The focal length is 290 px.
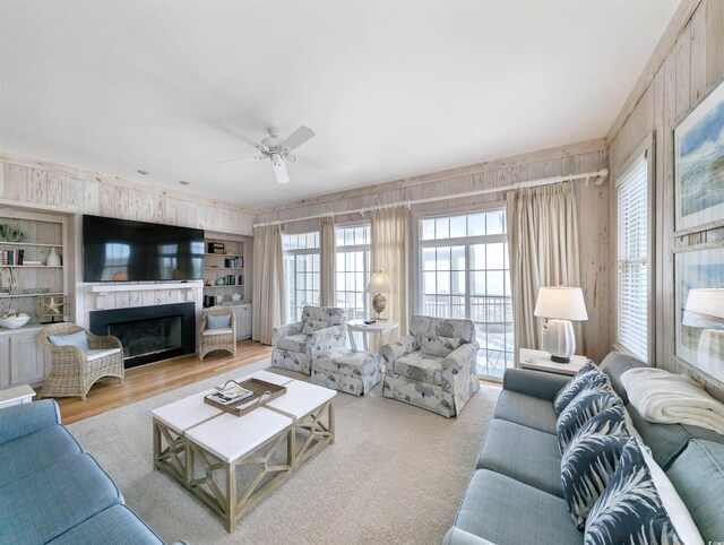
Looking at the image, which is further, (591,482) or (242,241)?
(242,241)

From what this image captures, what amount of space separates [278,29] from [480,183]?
285 cm

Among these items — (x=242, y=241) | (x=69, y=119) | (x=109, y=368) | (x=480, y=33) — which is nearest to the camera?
(x=480, y=33)

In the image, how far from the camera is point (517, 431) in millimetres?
1735

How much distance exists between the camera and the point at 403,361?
9.95ft

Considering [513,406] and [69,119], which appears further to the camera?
[69,119]

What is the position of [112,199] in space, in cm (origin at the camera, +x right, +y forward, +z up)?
(-352, 405, 103)

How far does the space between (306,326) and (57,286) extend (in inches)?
133

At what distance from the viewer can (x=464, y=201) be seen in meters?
3.79

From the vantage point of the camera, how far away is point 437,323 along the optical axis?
3.32m

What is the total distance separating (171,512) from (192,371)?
2.73 m

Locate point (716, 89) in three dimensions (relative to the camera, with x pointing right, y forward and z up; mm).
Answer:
(1564, 1268, 806)

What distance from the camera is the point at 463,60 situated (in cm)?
187

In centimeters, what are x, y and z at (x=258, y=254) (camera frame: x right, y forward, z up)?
(-212, 588, 36)

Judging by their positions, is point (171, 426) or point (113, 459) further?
point (113, 459)

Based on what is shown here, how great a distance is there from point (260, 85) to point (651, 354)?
129 inches

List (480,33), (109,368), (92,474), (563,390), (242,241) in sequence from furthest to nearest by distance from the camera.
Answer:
1. (242,241)
2. (109,368)
3. (563,390)
4. (480,33)
5. (92,474)

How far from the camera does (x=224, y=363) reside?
4457 mm

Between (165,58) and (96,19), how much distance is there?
33 cm

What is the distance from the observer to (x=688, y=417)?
1.18 metres

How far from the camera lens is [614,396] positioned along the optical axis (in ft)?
4.76

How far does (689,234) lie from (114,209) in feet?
19.3

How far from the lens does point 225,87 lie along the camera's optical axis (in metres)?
2.11
